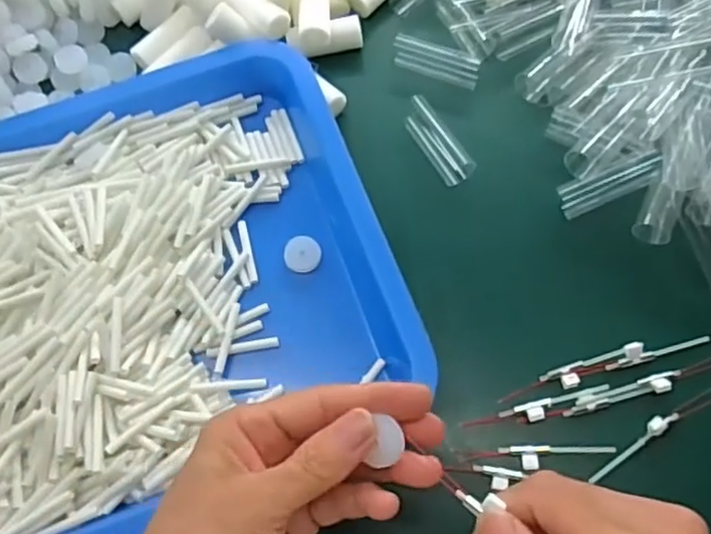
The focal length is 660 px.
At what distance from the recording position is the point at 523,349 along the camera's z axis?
37.4cm

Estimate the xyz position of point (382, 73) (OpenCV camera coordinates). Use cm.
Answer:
(1.8, -13.0, 44.7)

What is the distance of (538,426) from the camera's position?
1.151 feet

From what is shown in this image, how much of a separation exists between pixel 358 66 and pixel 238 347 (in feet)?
0.682

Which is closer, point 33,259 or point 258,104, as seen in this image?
point 33,259

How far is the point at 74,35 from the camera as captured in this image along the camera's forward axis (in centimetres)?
45.5

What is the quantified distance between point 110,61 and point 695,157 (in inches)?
14.77

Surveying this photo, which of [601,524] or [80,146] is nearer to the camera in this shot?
[601,524]

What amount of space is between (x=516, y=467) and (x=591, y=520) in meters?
0.123

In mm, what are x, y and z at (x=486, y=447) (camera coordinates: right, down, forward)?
(69, 95, 351)

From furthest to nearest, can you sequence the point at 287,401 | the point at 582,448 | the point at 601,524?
the point at 582,448 > the point at 287,401 > the point at 601,524

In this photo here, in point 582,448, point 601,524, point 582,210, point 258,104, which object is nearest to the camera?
point 601,524

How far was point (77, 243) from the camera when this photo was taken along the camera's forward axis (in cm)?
37.7

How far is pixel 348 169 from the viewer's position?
0.382 m

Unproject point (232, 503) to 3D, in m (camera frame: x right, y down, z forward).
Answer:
(-0.045, 0.086, 0.241)

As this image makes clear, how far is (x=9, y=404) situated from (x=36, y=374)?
19mm

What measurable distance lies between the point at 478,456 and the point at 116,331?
20.2 cm

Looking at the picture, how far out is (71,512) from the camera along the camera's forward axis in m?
0.329

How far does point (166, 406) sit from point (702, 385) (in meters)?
0.284

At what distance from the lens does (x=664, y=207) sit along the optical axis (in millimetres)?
379

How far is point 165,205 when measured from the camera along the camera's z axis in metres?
0.387

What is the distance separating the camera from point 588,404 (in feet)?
1.156

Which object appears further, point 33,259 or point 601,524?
point 33,259
